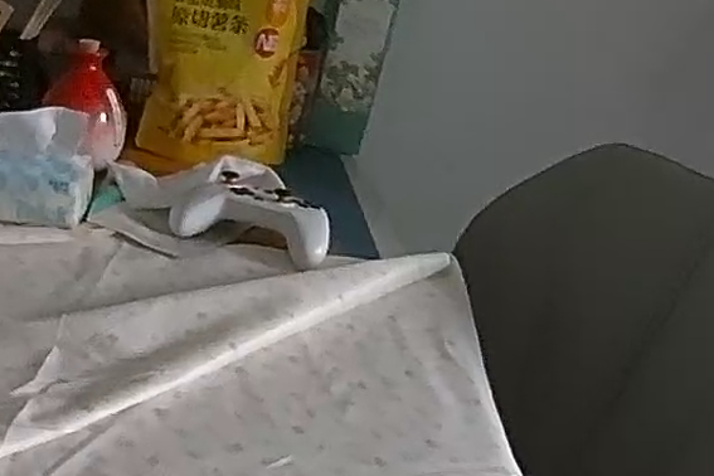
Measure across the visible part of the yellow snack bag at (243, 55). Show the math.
Actual span ≈ 17.6 cm
Edges: (154, 43), (296, 63)
Span in pixels = sqrt((296 - 154)^2 + (63 - 43)^2) = 143 px
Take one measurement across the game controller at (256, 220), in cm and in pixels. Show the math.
Actual span ≈ 14.2 cm
Edges: (182, 200), (329, 240)
Span in pixels = sqrt((329 - 182)^2 + (240 - 200)^2) = 152 px
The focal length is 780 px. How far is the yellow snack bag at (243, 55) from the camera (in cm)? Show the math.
Depth = focal length * actual span / span in pixels = 780 * 17.6 / 143 = 96.0 cm
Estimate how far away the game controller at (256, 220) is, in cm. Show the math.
Depth = focal length * actual span / span in pixels = 780 * 14.2 / 152 = 72.9 cm
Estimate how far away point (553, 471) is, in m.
0.83
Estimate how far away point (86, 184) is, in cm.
70.3
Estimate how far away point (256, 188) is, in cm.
76.3
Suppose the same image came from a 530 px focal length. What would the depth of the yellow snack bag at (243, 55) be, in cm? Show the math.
Depth = focal length * actual span / span in pixels = 530 * 17.6 / 143 = 65.2 cm
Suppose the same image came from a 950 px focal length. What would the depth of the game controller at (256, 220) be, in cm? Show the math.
Depth = focal length * actual span / span in pixels = 950 * 14.2 / 152 = 88.8 cm
